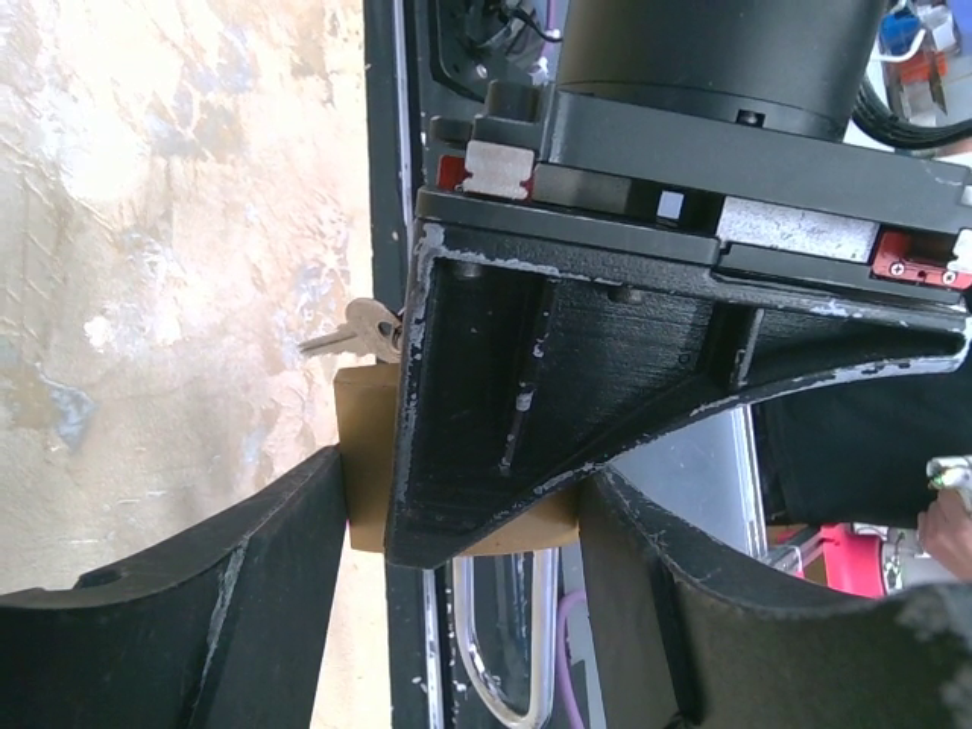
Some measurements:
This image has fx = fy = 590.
the silver key at column 372, row 330 left/right of gripper: left
the silver key at column 372, row 330 offset from the gripper tips along pointing direction (cm): 3.0
